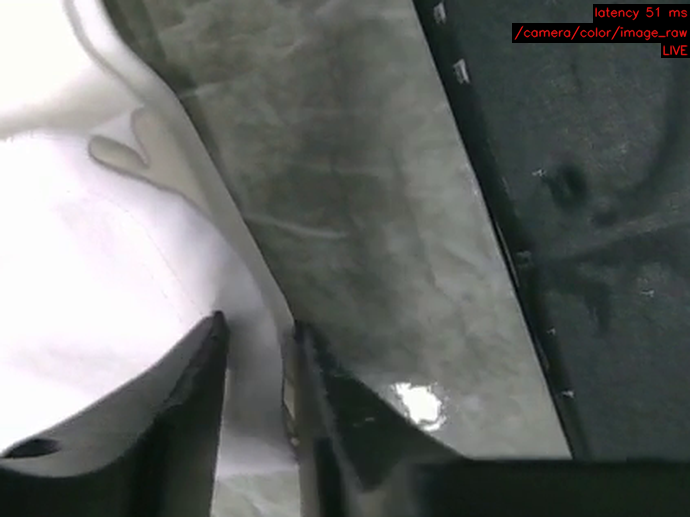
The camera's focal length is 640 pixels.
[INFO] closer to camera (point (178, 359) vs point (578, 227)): point (178, 359)
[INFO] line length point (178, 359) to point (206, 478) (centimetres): 2.1
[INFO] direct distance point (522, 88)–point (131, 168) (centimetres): 8.1
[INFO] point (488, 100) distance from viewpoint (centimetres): 12.9
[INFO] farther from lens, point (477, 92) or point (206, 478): point (477, 92)
